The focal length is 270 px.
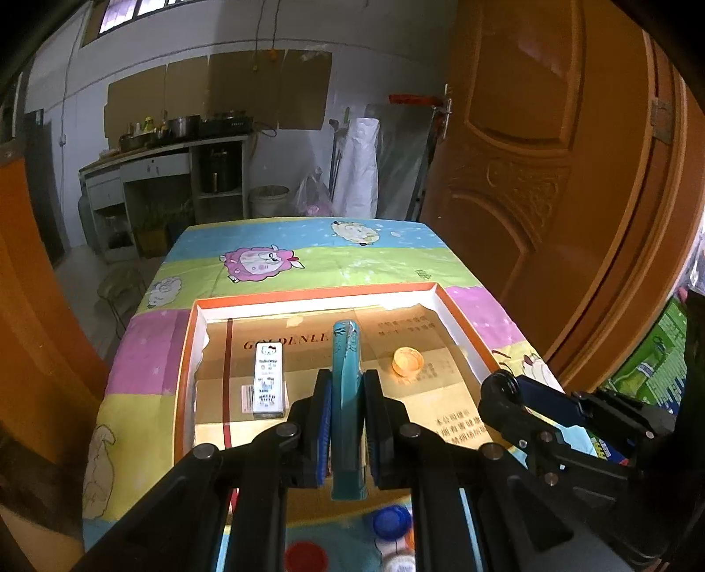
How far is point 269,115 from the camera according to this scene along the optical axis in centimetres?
153.2

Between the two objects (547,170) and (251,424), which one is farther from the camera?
(547,170)

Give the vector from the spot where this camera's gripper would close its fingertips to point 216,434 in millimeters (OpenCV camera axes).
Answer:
(-110, 70, 55)

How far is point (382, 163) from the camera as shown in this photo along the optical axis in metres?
1.598

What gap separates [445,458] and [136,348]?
31.7cm

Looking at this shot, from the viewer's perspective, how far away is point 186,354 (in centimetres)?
21.4

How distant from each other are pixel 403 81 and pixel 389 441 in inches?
93.73

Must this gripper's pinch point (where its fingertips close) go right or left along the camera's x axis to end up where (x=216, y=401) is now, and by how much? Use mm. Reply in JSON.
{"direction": "left", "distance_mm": 117}

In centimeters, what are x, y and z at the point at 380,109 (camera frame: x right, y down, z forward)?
(23.0, -147.1, 160.4)

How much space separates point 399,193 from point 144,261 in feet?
5.654

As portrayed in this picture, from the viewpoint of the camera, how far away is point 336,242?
1.529ft

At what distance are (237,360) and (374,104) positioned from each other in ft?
7.023

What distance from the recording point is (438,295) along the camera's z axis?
33.8 cm

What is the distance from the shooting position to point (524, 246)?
1.920ft

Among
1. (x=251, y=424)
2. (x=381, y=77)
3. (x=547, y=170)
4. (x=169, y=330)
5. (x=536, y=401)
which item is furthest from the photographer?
(x=381, y=77)

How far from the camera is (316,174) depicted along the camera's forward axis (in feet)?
4.484

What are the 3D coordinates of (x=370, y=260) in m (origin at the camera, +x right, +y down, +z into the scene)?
(0.034, -0.075, 0.432)

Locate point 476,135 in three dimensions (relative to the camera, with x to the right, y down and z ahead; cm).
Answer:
(42.0, -56.9, 68.8)

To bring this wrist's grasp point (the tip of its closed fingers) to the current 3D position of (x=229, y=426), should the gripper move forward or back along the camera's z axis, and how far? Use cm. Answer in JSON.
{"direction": "forward", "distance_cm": 6.2}

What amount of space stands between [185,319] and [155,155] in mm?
1541

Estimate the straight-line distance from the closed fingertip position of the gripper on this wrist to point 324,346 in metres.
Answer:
0.150

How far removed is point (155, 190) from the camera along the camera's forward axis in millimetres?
1325

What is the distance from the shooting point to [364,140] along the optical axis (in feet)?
3.904

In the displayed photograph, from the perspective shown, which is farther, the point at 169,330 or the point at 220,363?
the point at 169,330

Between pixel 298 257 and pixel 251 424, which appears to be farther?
pixel 298 257

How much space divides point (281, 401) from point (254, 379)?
1.27 inches

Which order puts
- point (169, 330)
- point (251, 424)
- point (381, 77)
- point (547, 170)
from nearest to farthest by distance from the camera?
point (251, 424), point (169, 330), point (547, 170), point (381, 77)
